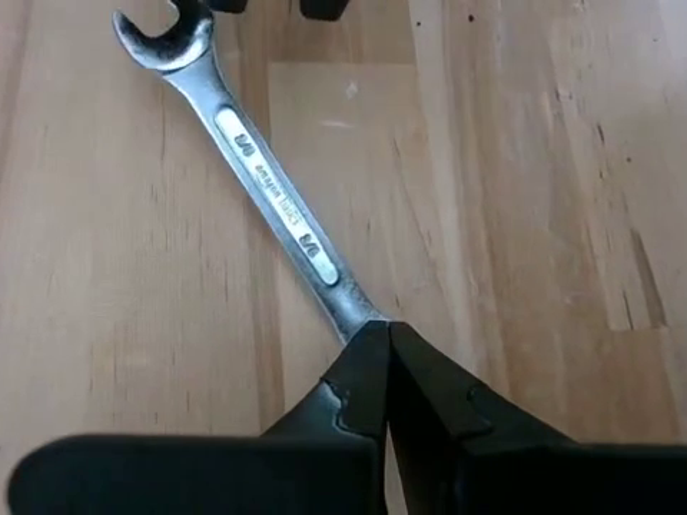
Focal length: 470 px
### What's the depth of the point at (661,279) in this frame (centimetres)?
Approximately 14.3 cm.

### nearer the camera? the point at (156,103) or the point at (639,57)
The point at (156,103).

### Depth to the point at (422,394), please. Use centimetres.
Approximately 7.2 cm.

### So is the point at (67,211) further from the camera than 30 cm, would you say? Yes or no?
No.

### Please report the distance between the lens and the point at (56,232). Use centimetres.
Approximately 11.7 cm.

